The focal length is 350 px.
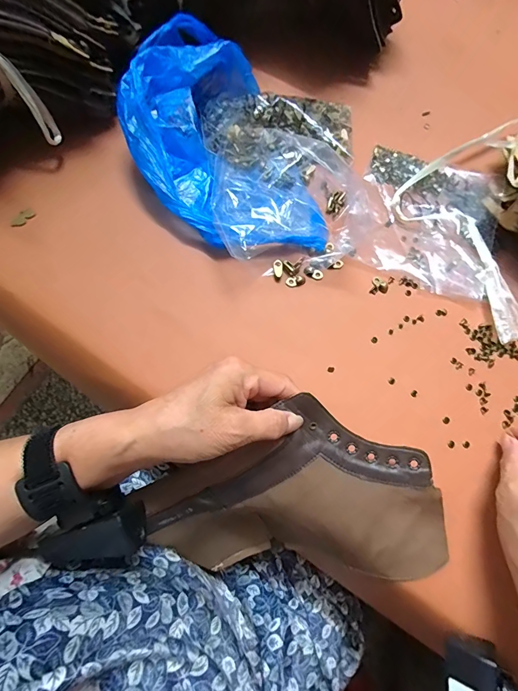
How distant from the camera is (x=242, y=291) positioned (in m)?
0.34

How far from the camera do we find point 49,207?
0.36 meters

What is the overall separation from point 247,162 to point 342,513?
1.151 feet

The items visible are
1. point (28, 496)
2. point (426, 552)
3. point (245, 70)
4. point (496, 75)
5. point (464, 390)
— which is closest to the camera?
point (28, 496)

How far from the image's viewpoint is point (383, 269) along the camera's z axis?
34.6 centimetres

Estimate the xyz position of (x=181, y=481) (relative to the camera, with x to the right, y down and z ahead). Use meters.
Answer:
(-0.063, 0.111, 0.289)

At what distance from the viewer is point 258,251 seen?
0.33 meters

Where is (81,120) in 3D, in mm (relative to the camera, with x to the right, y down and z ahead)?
(-193, -244, 385)

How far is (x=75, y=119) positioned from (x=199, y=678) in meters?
0.51

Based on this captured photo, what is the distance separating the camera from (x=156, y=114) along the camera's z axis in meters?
0.34

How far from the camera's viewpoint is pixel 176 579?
28.7 cm

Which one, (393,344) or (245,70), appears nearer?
(393,344)

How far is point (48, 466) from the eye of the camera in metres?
0.23

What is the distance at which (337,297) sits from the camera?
1.100 feet

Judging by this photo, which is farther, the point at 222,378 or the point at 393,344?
the point at 393,344

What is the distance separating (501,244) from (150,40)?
39.7 centimetres

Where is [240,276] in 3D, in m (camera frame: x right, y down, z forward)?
(-0.018, -0.066, 0.337)

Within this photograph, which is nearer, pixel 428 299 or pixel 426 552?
pixel 426 552

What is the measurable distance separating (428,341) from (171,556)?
30.0 cm

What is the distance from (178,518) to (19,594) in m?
0.11

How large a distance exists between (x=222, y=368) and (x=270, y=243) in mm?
151

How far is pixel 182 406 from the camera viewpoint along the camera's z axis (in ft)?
0.74

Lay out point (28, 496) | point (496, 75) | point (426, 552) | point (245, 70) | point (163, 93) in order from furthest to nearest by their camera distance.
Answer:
point (496, 75) → point (245, 70) → point (163, 93) → point (426, 552) → point (28, 496)
